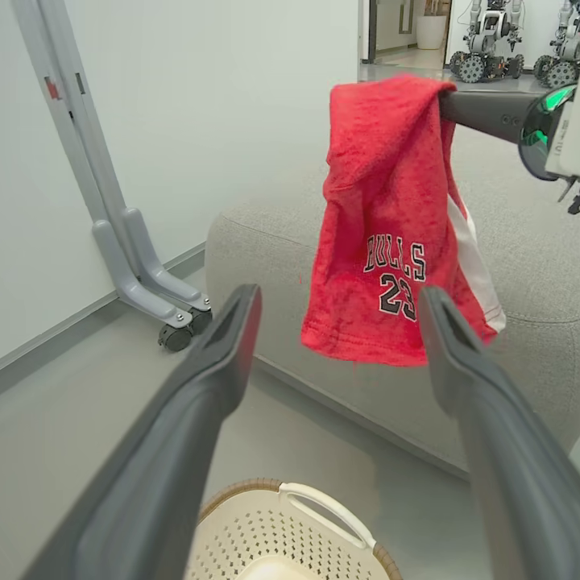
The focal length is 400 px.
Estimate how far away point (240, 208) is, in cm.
57.5
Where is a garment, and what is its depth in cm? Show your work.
Position in the image: (396, 246)
Edge pixels: (398, 365), (433, 81)
Size in pixels = sqrt((433 - 398)**2 + (365 - 81)**2) = 286 px
Actual size ~ 18.0 cm
Distance from the camera = focal length * actual size / size in pixels = 400 * 18.0 / 286 = 25.2 cm
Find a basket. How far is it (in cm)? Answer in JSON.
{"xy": [267, 538], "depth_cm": 46.2}
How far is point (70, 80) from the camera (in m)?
0.651
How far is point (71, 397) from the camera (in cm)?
70.5
